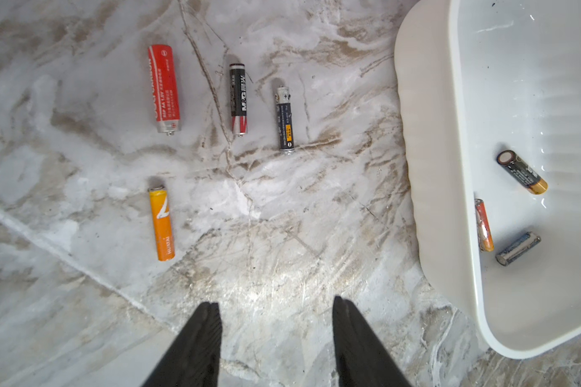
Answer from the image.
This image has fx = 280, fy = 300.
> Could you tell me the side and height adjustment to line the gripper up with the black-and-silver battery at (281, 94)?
Adjust 2 mm right and 36 mm up.
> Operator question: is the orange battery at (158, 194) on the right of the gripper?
no
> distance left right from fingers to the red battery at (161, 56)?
That's 68 mm left.
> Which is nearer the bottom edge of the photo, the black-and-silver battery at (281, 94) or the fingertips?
The fingertips are nearer the bottom of the photo than the black-and-silver battery at (281, 94).
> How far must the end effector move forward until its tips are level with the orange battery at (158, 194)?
Roughly 83 mm.
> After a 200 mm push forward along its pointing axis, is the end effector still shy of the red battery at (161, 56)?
no
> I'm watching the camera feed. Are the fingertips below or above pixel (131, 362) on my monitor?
In the picture, the fingertips are above pixel (131, 362).
